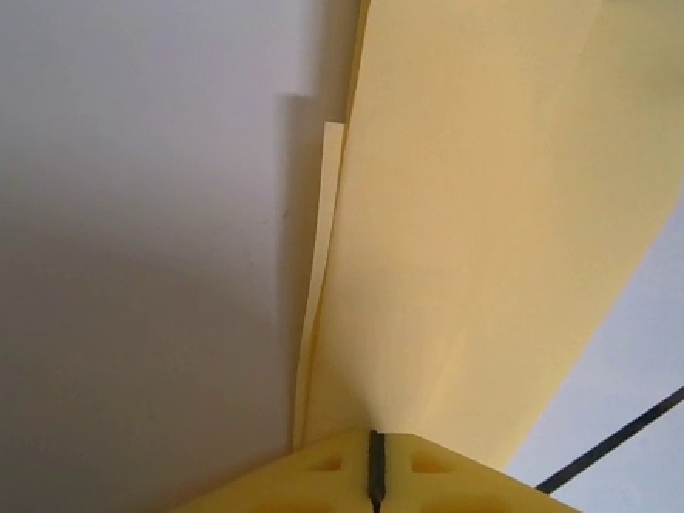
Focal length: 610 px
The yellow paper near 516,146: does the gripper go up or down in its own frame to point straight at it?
up

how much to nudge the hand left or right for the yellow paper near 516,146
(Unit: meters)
right 0.025 meters

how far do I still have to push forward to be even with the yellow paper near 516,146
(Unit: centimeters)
roughly 3.7 centimeters

